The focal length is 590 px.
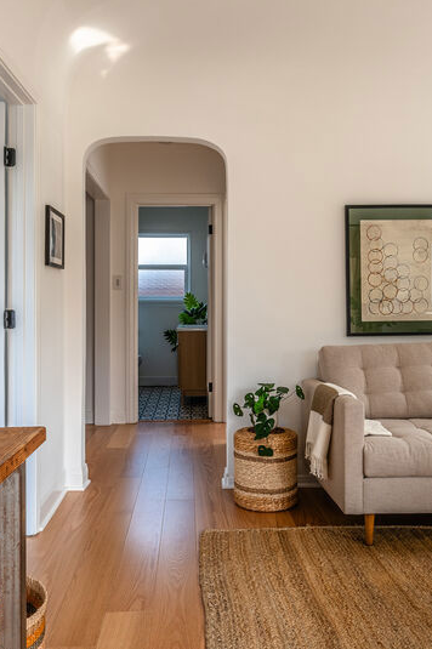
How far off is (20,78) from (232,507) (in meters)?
2.33

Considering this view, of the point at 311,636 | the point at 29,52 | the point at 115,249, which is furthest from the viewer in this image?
the point at 115,249

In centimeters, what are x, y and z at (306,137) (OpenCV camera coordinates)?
(55, -113, 351)

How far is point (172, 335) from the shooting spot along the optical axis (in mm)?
7693

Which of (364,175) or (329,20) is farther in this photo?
(364,175)

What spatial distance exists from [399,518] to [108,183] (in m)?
3.54

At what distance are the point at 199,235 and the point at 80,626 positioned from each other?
6320 mm

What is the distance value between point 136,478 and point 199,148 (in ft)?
9.84

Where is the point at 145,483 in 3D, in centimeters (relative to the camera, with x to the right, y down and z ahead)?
(-42, 95, 360)

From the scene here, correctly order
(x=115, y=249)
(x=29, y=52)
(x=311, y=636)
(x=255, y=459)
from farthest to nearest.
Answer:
(x=115, y=249), (x=255, y=459), (x=29, y=52), (x=311, y=636)

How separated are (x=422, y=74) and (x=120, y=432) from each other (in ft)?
11.3

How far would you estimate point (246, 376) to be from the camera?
3.54 metres

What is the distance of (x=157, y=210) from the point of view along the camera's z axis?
7920 mm

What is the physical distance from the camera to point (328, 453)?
2.86m

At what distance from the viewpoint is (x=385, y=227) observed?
3.52 m

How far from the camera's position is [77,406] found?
3511 millimetres

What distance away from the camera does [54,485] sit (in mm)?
3204

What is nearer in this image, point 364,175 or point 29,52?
point 29,52

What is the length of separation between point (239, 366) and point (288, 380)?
11.9 inches

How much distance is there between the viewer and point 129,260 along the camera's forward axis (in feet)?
17.1

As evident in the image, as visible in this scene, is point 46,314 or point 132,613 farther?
point 46,314

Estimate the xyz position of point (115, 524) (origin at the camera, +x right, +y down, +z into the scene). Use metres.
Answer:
(-0.49, 0.98, 2.95)

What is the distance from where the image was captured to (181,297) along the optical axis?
7.99m
